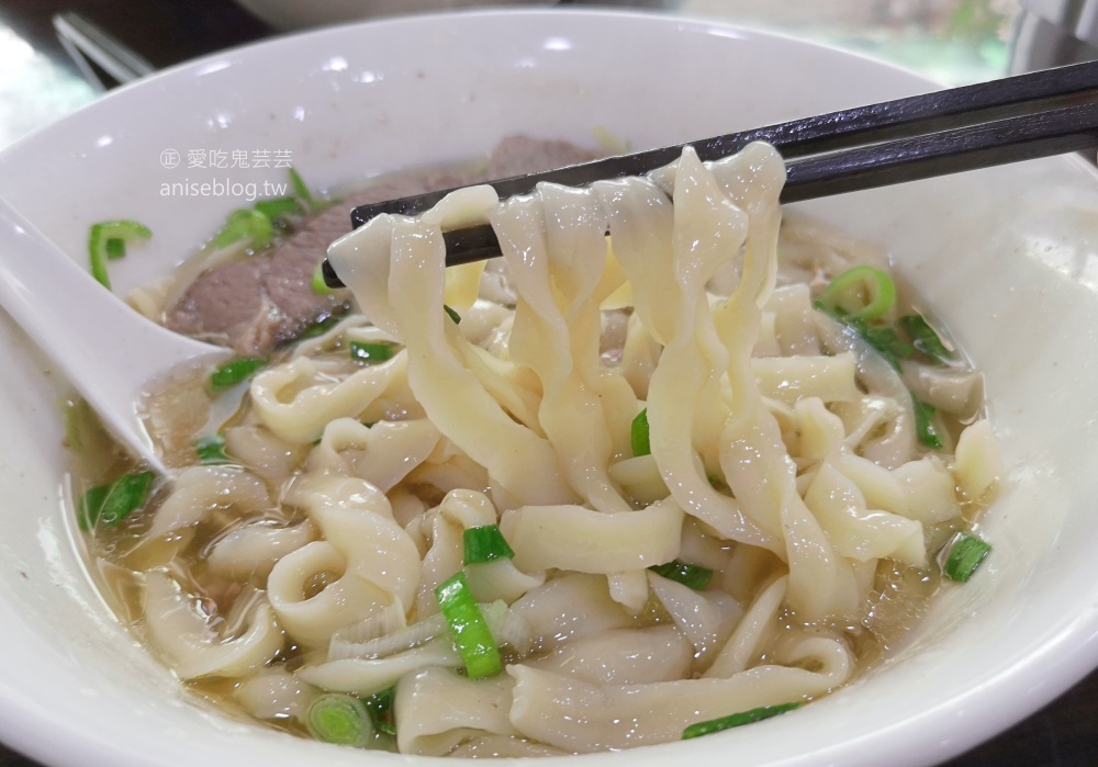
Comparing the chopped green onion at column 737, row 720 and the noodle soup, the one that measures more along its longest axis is the noodle soup.
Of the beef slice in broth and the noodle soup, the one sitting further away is the beef slice in broth.
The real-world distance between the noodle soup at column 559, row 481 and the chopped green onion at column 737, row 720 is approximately 5.2 cm.
